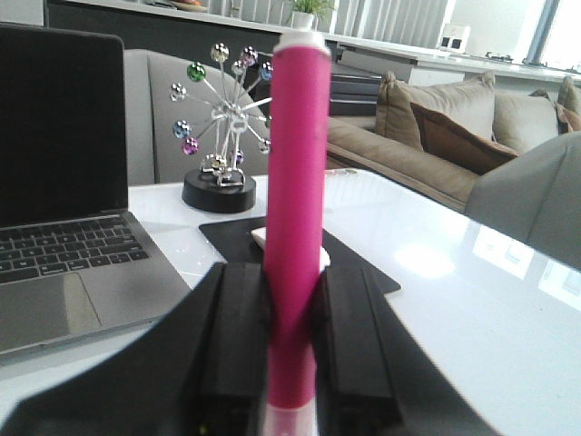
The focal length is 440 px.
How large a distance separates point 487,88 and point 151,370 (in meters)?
2.371

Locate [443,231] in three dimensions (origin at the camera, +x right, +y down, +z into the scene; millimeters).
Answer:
(230, 51, 676)

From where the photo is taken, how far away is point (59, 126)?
0.483 m

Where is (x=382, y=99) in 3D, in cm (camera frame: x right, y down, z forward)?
(34.2, -36.8, 167.2)

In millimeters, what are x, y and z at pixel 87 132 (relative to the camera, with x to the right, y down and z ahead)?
(-227, -73, 500)

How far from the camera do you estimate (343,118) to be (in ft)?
5.986

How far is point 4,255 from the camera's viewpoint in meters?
0.422

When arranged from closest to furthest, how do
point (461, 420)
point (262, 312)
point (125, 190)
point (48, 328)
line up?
point (461, 420) → point (262, 312) → point (48, 328) → point (125, 190)

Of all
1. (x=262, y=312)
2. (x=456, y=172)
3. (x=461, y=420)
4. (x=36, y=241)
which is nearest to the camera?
(x=461, y=420)

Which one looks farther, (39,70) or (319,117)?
(39,70)

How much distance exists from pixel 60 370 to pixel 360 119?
5.404 feet

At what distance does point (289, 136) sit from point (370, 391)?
0.057 metres

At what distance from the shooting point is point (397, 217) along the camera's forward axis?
27.40 inches

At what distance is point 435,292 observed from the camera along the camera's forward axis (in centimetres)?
50.6

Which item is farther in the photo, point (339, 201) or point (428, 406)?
point (339, 201)

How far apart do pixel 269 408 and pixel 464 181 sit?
3.899 feet

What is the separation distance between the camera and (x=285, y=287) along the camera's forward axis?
4.31 inches

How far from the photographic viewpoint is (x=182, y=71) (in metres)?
0.864

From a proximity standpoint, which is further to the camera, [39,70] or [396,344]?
[39,70]

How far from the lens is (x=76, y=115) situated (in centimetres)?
49.0

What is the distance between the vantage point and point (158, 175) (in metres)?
0.858

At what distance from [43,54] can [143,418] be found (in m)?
0.495

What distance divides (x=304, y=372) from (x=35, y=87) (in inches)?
18.35
